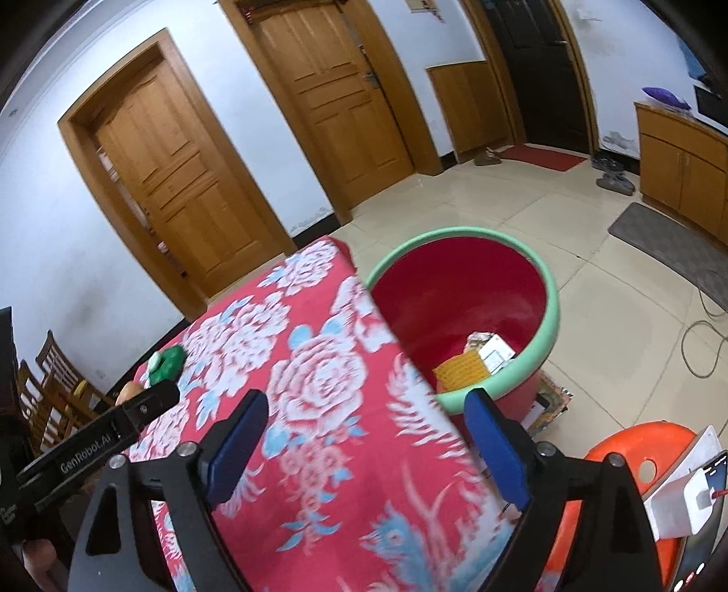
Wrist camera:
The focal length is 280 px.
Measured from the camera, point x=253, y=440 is 9.5 centimeters away.
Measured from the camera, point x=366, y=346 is 26.3 centimeters away.
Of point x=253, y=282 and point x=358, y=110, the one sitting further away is point x=358, y=110.
